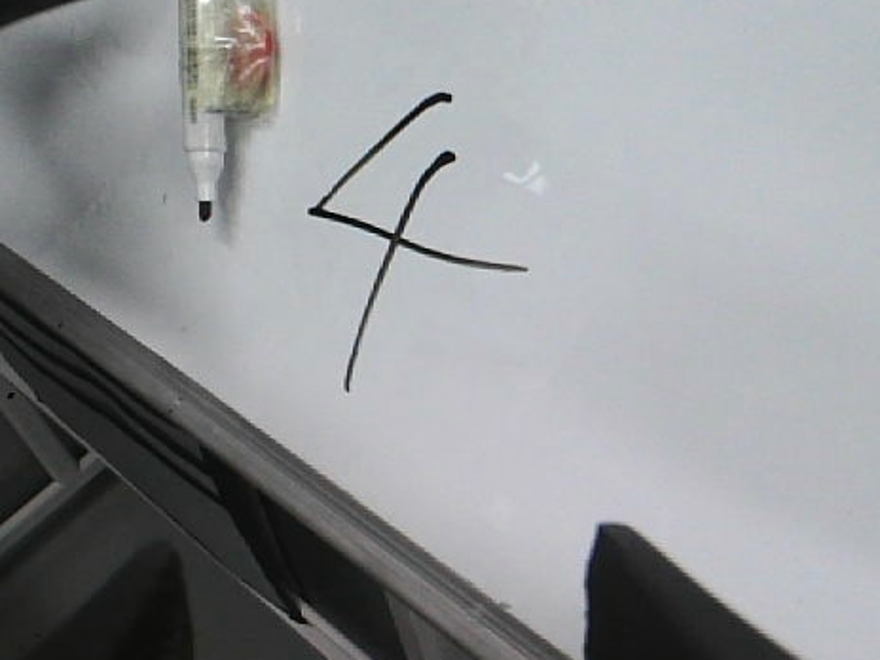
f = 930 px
Input: Which way, up or down in the wrist camera picture, should the jaws move so they point straight at the whiteboard seen at 714,122?
A: down
B: up
Output: B
Input: Can you see if the whiteboard seen at 714,122 is left of the fingertips?
A: Yes
B: No
Output: B
Input: How much further along its pointing direction must the tool tip go to reach the level of the whiteboard seen at 714,122?
A: 3.8 in
B: 1.6 in
C: 5.8 in
D: 2.5 in
Output: C
